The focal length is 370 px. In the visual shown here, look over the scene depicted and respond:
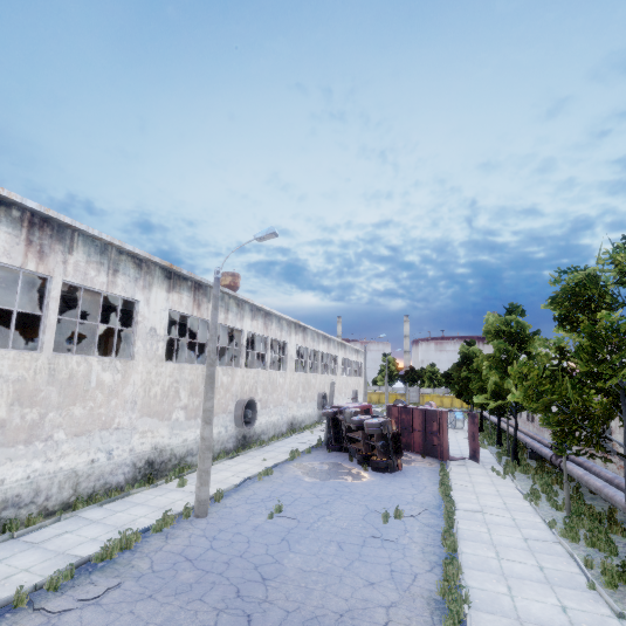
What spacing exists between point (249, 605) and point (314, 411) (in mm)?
31967

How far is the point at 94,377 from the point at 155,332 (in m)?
3.73

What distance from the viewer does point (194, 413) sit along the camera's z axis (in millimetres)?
19715

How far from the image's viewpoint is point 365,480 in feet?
61.2

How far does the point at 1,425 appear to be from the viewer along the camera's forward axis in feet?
34.7

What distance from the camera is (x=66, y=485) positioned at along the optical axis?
492 inches

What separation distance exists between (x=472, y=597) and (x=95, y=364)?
1383cm

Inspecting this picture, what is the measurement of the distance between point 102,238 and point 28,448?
7700 mm

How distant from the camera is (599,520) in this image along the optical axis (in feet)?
47.0

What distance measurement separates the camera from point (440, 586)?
883 centimetres

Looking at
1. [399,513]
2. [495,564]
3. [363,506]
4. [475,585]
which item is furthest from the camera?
[363,506]

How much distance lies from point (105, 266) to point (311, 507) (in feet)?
40.8

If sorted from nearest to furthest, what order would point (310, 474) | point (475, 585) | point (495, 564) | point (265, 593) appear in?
point (265, 593)
point (475, 585)
point (495, 564)
point (310, 474)

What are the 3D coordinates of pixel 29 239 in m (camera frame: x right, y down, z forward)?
(-9.23, -2.38, 11.62)

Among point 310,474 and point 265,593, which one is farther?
point 310,474

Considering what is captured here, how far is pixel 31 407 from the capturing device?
37.5 feet

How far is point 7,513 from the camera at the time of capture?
419 inches

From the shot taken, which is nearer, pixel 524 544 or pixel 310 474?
pixel 524 544

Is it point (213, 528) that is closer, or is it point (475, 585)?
point (475, 585)

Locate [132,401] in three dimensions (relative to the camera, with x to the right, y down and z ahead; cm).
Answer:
(-779, 385, 1556)

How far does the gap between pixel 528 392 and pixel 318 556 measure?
735 centimetres

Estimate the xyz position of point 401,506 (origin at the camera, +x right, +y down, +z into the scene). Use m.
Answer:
(3.49, 7.72, 15.05)

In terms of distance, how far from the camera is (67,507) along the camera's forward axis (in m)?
12.5
